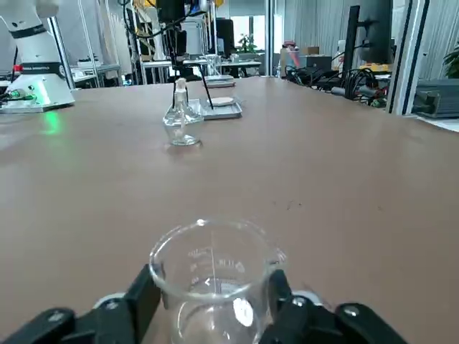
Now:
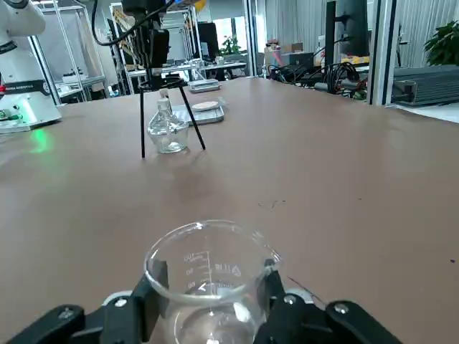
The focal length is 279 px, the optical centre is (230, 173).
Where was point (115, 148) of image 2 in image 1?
[127, 136]
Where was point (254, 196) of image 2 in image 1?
[269, 196]
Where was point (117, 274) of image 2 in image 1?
[125, 265]
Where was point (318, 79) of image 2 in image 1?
[335, 83]
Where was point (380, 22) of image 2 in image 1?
[408, 30]
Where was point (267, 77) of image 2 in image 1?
[283, 77]
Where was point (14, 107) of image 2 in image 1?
[29, 87]
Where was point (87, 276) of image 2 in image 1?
[94, 264]
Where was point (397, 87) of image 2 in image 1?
[419, 97]
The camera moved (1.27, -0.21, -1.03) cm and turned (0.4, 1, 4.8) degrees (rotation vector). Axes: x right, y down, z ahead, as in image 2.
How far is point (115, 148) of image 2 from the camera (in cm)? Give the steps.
In image 1: (127, 136)
Lens distortion: small
Without the rotation = (127, 136) rotated by (-0.4, -1, -4.8) degrees = (119, 147)
Disparity in x = 119 − 115 = 4 px, too small to triangulate
Estimated depth ≈ 59.7 cm
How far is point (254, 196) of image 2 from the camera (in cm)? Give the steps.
In image 1: (269, 196)
Lens distortion: small
Without the rotation = (269, 196) rotated by (-0.4, -1, -4.8) degrees = (266, 195)
Disparity in x = 266 − 254 = 12 px
Pixels from centre = 266 − 230 = 36 px
Depth = (focal length × move right − pixels from centre × move ahead) ÷ disparity = (279 × 1.27 − 36 × (-1.03)) ÷ 12 = (354.33 − (-37.08)) ÷ 12 = 391.41 ÷ 12 = 32.6 cm
